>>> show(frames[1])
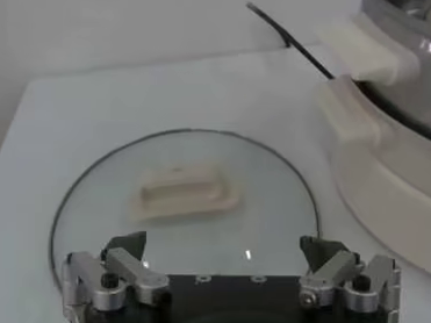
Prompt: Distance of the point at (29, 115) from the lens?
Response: Depth: 54.6 centimetres.

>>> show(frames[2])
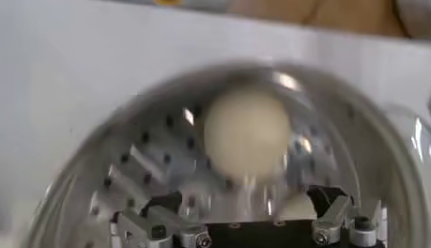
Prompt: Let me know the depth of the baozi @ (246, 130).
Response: Depth: 23.2 centimetres.

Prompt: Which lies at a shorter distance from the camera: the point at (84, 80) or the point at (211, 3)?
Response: That's the point at (84, 80).

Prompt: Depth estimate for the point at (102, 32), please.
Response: About 37.0 centimetres from the camera.

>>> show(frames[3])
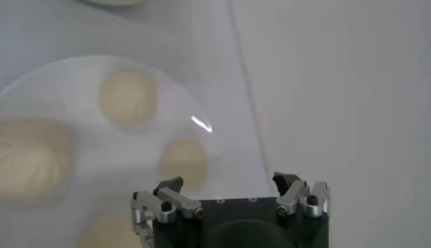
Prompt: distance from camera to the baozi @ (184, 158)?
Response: I'd estimate 38.1 centimetres.

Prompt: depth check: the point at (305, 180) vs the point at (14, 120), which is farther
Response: The more distant is the point at (305, 180).

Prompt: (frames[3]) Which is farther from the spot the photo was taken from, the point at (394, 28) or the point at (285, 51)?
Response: The point at (285, 51).

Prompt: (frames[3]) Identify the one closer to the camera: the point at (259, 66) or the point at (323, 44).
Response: I'd say the point at (323, 44).

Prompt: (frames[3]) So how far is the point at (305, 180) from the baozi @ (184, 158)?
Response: Best guess: 28.0 centimetres.

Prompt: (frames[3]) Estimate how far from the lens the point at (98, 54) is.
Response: 33.0 centimetres.

